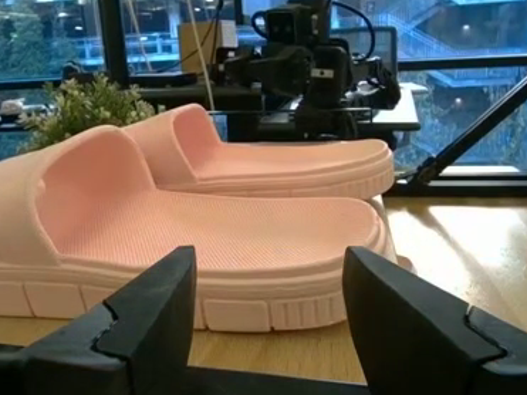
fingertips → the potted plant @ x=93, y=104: 16.2 inches
